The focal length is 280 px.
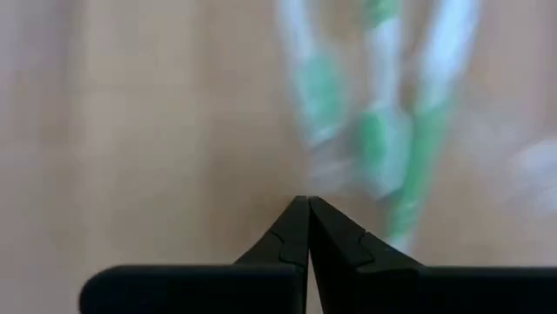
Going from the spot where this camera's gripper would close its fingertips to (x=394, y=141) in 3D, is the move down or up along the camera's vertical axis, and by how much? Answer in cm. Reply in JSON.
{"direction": "up", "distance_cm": 2.4}

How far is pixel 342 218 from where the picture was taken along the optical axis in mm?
82

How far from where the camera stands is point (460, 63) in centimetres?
8.8

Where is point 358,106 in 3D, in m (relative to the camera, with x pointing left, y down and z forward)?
(-0.023, -0.015, 0.084)

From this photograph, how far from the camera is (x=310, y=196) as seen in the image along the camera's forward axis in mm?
92

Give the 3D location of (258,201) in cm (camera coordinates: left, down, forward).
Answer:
(0.7, 1.4, 9.2)

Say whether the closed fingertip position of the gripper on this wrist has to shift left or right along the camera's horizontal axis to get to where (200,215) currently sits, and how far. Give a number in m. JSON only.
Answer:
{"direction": "left", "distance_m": 0.036}

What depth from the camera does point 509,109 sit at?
94mm

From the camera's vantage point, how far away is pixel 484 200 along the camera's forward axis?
0.094 m

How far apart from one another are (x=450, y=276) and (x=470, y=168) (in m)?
0.073

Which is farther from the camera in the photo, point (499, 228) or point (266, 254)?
point (499, 228)

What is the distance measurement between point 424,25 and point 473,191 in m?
0.056

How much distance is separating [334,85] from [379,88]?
0.013 meters

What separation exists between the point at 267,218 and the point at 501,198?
81mm

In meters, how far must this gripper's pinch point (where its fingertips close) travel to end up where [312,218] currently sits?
0.024

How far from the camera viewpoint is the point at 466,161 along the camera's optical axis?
3.61 inches

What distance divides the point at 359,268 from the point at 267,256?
0.063ft

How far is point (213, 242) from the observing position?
92 millimetres

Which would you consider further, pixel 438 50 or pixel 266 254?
pixel 438 50

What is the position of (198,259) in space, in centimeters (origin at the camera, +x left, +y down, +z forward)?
(2.7, 3.3, 9.2)

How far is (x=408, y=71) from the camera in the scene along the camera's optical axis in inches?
3.34

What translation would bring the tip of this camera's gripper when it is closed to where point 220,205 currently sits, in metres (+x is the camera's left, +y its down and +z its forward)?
(0.030, -0.003, -0.018)

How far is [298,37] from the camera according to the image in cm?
8.3
